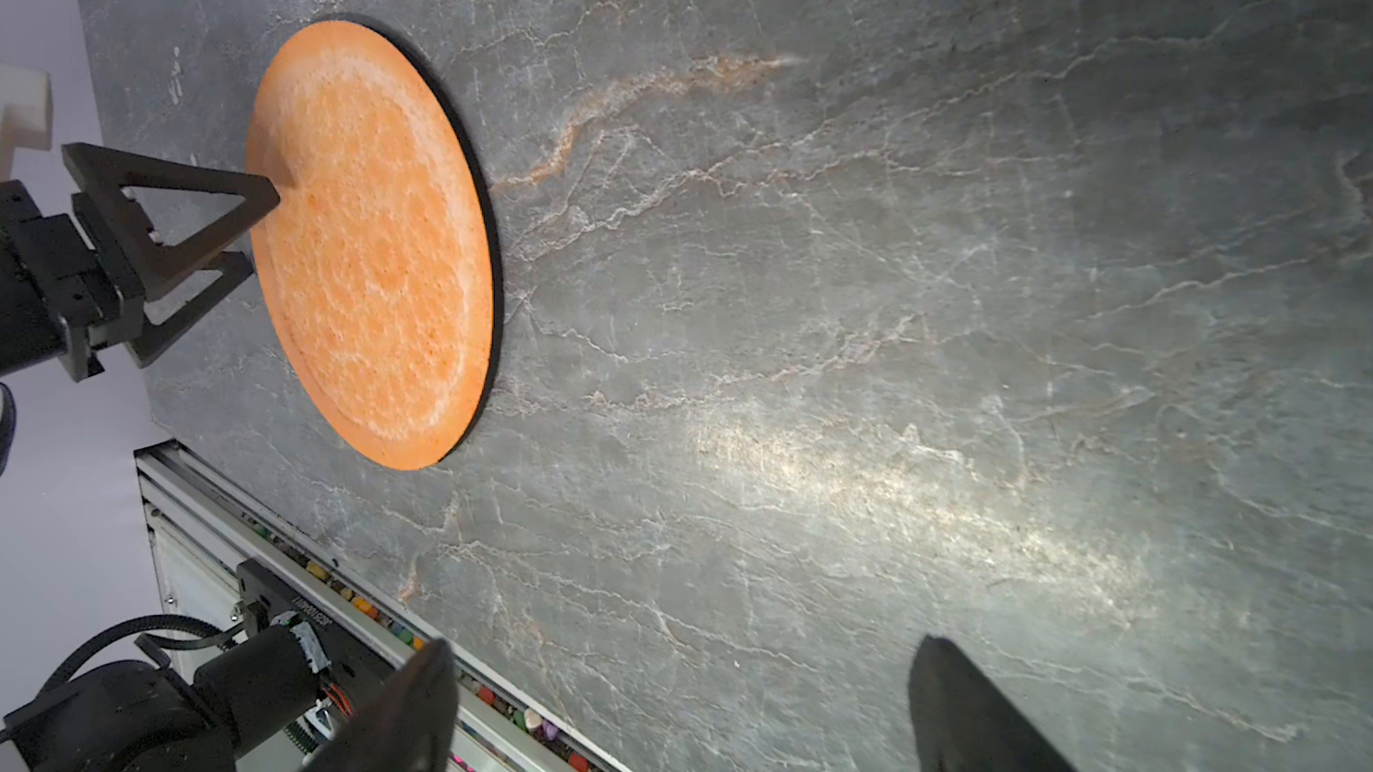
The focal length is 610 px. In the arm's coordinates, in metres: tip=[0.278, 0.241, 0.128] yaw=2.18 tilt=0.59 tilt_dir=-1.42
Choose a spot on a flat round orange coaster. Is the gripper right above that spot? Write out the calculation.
Flat round orange coaster: pixel (374, 248)
Where the gripper would land: (871, 440)
Gap right in the picture ≈ -0.251 m
Gap up in the picture ≈ 0.044 m
Picture right, in the arm's axes = (cos(yaw), sin(yaw)) = (cos(2.18), sin(2.18)) = (-0.572, 0.820)
Picture up, in the arm's axes = (-sin(yaw), cos(yaw)) = (-0.820, -0.572)
Move = gap right * picture right + gap up * picture up = -0.251 * (-0.572, 0.820) + 0.044 * (-0.820, -0.572) = (0.107, -0.231) m
Target = tip + move = (0.278, 0.241) + (0.107, -0.231) = (0.385, 0.010) m
Length of the move = sqrt(0.107^2 + (-0.231)^2) = 0.255 m
Lined up (within 0.02 m)? 0.255 >= 0.02, so no
